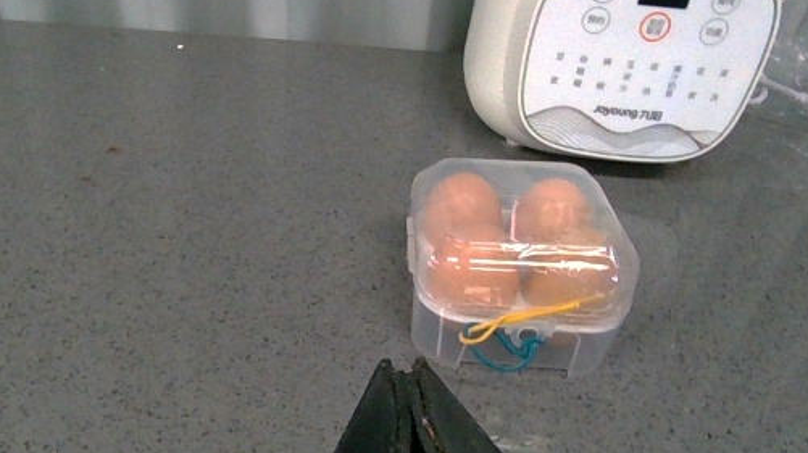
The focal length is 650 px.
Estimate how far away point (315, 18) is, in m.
0.699
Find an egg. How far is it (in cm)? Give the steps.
Location: (552, 210)
Edges: (513, 211), (591, 211)
Span in the image = 591 - 513 = 78 px
Physical span ~ 3.6 cm
Depth = focal length * physical span / span in the image = 650 * 3.6 / 78 = 30.0 cm
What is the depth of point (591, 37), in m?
0.412
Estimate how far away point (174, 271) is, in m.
0.354
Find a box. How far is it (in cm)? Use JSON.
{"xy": [523, 263], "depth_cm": 28.0}
